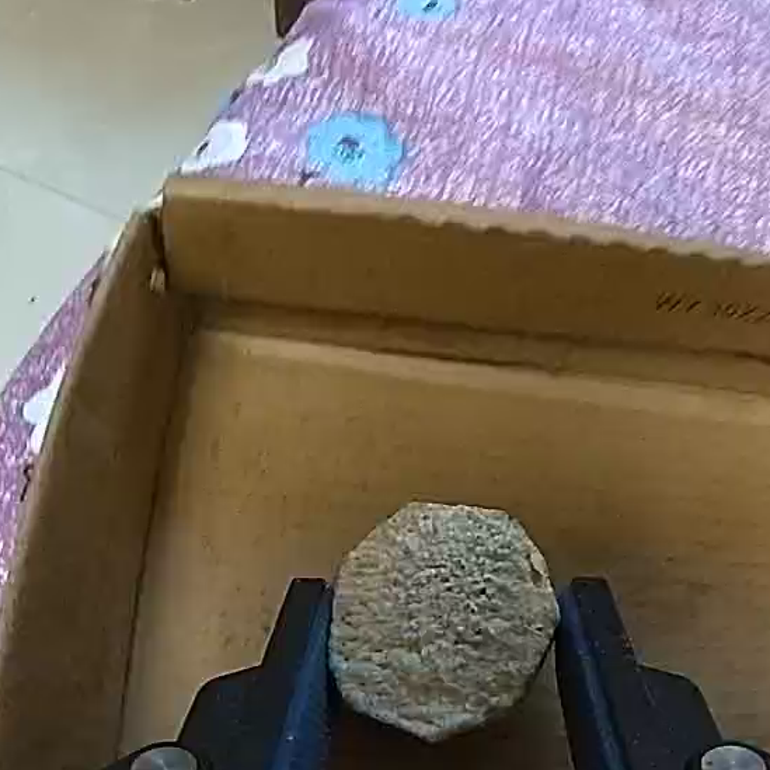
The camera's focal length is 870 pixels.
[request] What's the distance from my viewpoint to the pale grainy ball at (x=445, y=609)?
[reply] 107 millimeters or so.
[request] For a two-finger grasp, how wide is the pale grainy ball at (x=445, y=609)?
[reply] My estimate is 28 millimeters.
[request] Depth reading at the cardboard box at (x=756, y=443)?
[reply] Its depth is about 158 millimeters.
